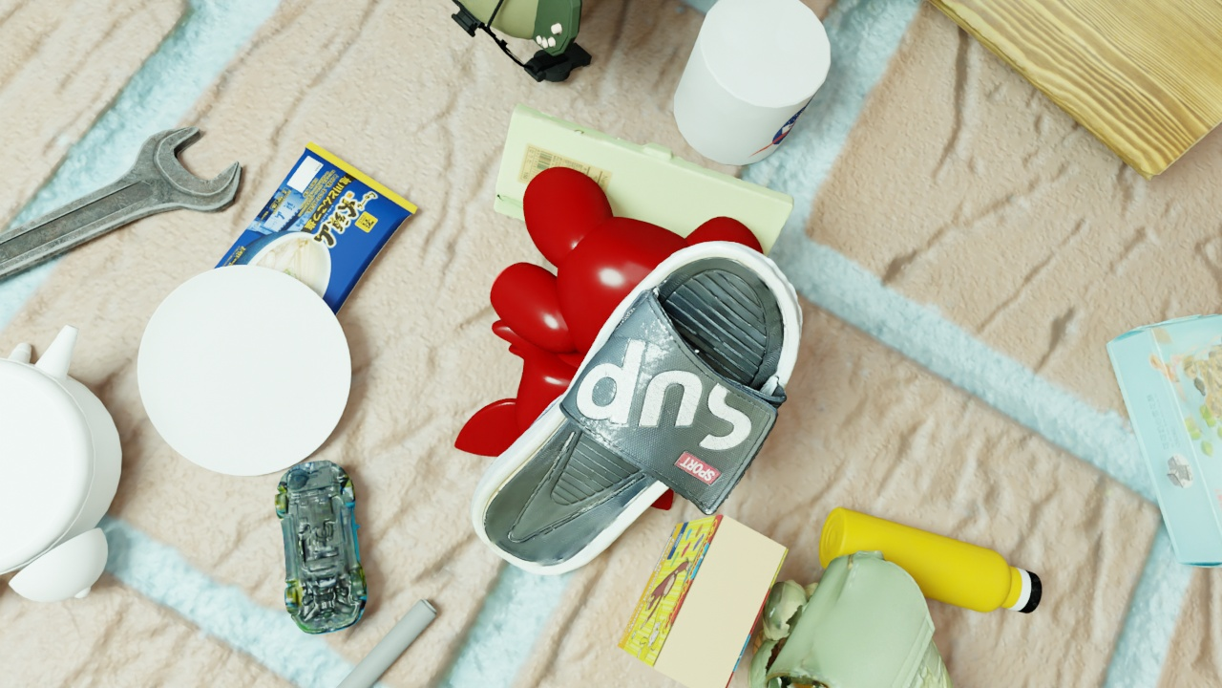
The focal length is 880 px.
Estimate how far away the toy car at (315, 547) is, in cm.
54.8
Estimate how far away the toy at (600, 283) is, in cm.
55.7
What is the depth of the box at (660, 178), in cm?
59.6
